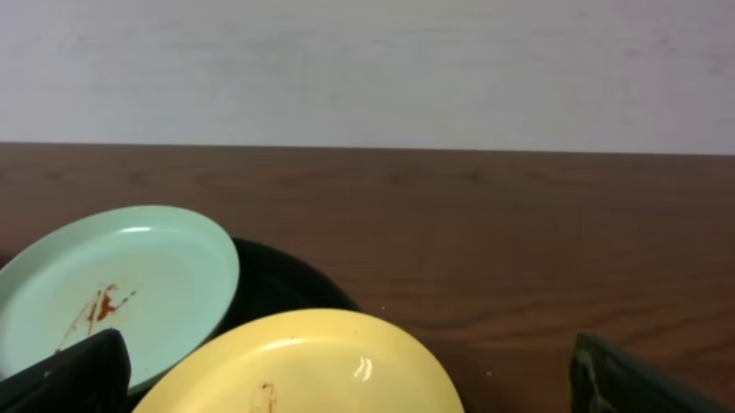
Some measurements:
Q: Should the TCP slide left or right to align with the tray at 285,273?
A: Left
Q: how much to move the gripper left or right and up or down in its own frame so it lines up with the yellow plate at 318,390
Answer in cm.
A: Left by 1.5 cm / down by 14.0 cm
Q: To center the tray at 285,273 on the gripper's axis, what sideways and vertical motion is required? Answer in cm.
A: Left by 5.0 cm / down by 13.3 cm
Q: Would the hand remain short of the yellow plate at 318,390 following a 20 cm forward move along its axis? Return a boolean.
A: False
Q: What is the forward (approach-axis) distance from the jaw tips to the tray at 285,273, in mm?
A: Approximately 246 mm
